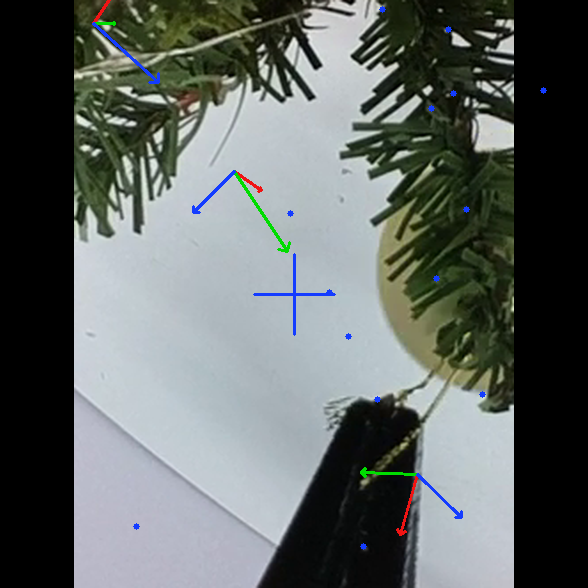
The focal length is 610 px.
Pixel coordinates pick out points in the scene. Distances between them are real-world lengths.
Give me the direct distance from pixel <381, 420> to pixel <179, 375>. 42.7 centimeters.
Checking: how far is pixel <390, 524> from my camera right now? 7.6 centimeters.
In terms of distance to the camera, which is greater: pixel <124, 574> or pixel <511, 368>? Pixel <124, 574>.
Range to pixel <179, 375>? 49.6 centimeters.
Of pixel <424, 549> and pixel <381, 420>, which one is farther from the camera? Pixel <424, 549>.
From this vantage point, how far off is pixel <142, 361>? 51.7 centimeters.
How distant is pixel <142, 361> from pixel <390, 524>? 46.4 centimeters.
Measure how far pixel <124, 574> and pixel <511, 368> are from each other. 48.0 centimeters.
